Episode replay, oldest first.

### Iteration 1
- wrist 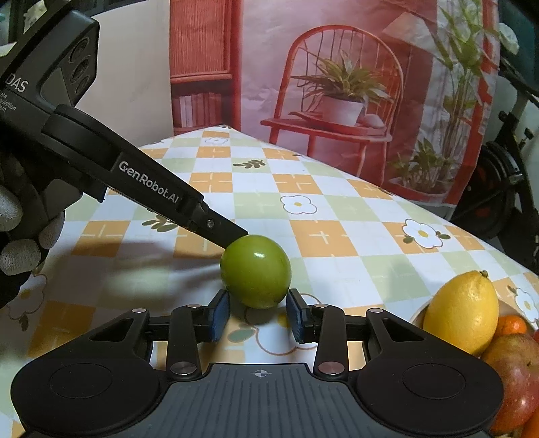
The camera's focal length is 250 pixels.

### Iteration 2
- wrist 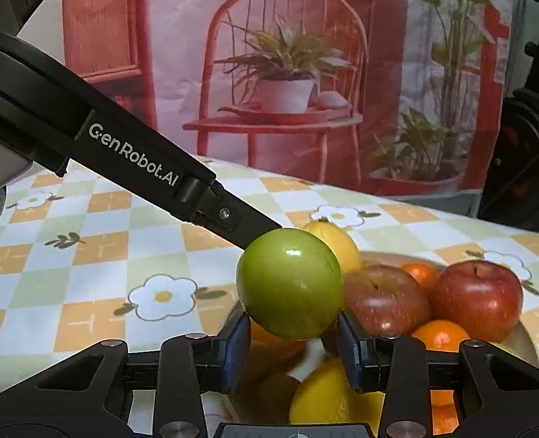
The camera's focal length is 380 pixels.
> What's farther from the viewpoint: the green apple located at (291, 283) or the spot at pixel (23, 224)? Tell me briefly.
Probably the spot at pixel (23, 224).
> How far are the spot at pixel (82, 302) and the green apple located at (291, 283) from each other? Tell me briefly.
Looks like 22.2 cm.
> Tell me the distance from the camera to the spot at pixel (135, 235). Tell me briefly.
Depth: 36.8 cm.
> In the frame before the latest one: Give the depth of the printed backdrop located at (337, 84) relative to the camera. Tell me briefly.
I'd say 63.1 cm.
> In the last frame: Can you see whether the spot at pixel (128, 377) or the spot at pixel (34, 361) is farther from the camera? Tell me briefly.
That's the spot at pixel (34, 361).
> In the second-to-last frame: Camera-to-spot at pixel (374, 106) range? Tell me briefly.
The camera is 67.1 cm from the spot at pixel (374, 106).
